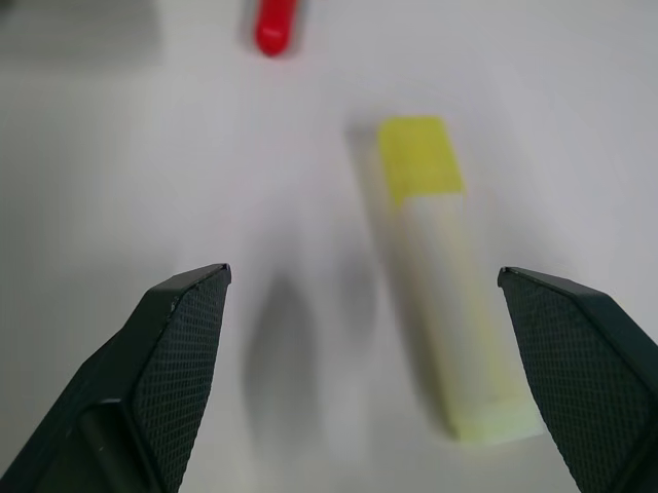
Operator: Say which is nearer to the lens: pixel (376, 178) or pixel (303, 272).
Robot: pixel (303, 272)
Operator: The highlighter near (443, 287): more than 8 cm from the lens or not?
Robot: Yes
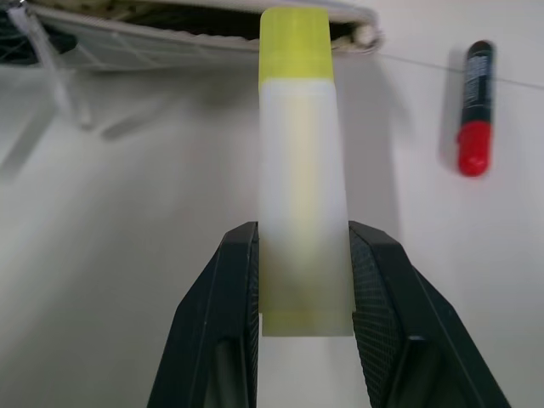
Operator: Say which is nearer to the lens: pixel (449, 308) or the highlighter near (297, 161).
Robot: pixel (449, 308)
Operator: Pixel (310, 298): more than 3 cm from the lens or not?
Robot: Yes
